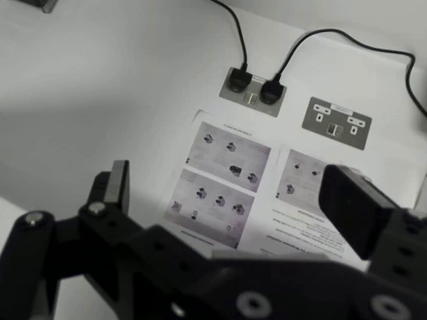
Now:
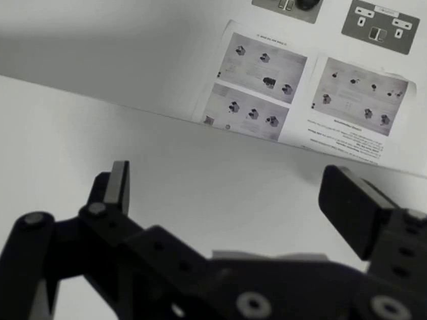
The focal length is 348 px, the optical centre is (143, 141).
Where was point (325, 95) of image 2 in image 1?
[289, 185]
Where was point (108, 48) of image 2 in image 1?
[82, 130]
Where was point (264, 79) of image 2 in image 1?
[231, 167]
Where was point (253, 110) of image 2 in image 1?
[220, 197]
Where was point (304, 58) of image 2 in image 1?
[268, 148]
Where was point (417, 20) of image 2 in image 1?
[369, 119]
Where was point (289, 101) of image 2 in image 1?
[254, 190]
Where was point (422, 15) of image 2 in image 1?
[373, 115]
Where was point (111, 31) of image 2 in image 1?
[86, 114]
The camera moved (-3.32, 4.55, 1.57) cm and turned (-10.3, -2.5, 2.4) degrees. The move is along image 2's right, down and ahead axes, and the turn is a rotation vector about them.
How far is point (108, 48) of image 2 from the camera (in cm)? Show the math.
Same point in image 1: (82, 130)
Lens distortion: small
Without the rotation = (82, 130) rotated by (10.3, 2.5, -2.4) degrees = (95, 69)
Disparity in y = 69 − 48 = 21 px
Pixels from centre = 69 − 141 = -72 px
Depth = (focal length × move down − pixels from centre × move ahead) ÷ disparity = (348 × 4.55 − (-72) × 1.57) ÷ 21 = (1583.4 − (-113.04)) ÷ 21 = 1696.44 ÷ 21 = 80.8 cm
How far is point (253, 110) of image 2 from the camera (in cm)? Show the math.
Same point in image 1: (220, 197)
Lens distortion: small
Without the rotation = (220, 197) rotated by (10.3, 2.5, -2.4) degrees = (236, 131)
Disparity in y = 131 − 110 = 21 px
Pixels from centre = 131 − 141 = -10 px
Depth = (focal length × move down − pixels from centre × move ahead) ÷ disparity = (348 × 4.55 − (-10) × 1.57) ÷ 21 = (1583.4 − (-15.7)) ÷ 21 = 1599.1 ÷ 21 = 76.1 cm
